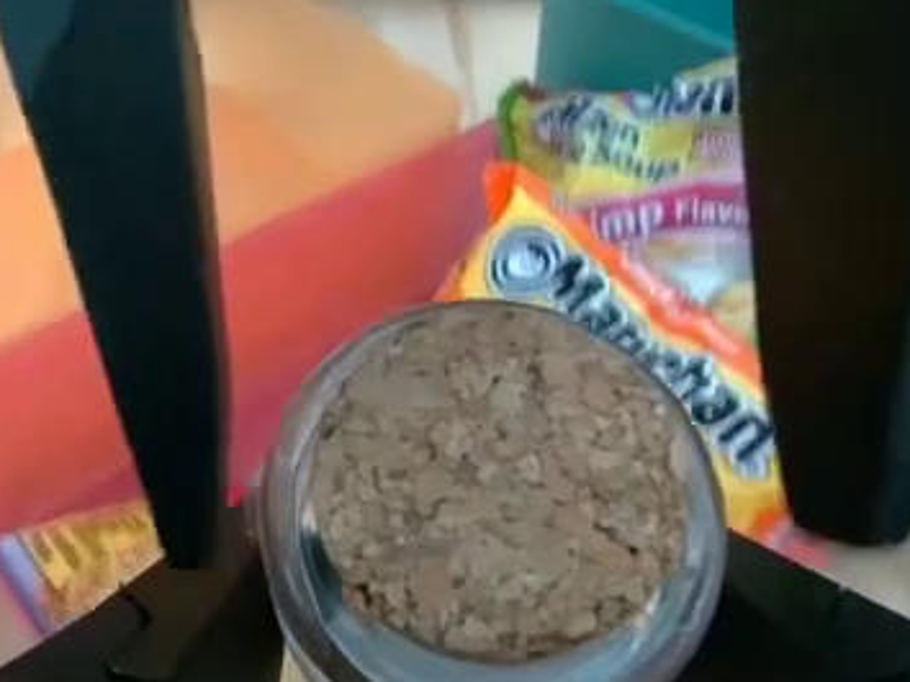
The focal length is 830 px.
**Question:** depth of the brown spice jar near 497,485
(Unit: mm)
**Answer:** 63mm.

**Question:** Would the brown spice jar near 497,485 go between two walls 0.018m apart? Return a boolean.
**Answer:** False

